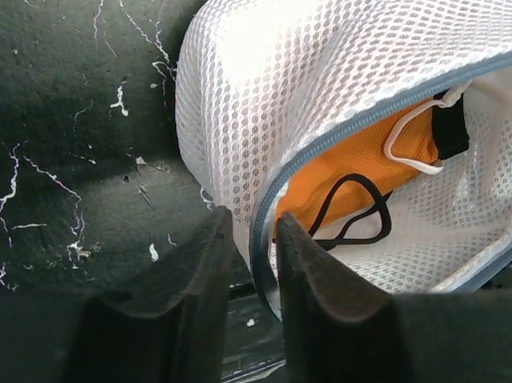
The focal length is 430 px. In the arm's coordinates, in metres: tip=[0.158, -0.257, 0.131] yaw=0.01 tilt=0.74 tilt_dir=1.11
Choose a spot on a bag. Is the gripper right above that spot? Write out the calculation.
Bag: pixel (342, 33)
Going straight down, the gripper lands at: (252, 218)
Gap right in the image: about 0.034 m
Gap up in the image: about 0.063 m
Image right, in the arm's axes = (cos(yaw), sin(yaw)) = (cos(0.01), sin(0.01)) = (1.000, 0.010)
Image up, in the arm's axes = (-sin(yaw), cos(yaw)) = (-0.010, 1.000)
Move = gap right * image right + gap up * image up = 0.034 * (1.000, 0.010) + 0.063 * (-0.010, 1.000) = (0.033, 0.063) m
Target = tip + move = (0.158, -0.257) + (0.033, 0.063) = (0.191, -0.194) m
Distance to move = sqrt(0.033^2 + 0.063^2) = 0.071 m
Lined up (within 0.02 m)? 0.071 >= 0.02, so no
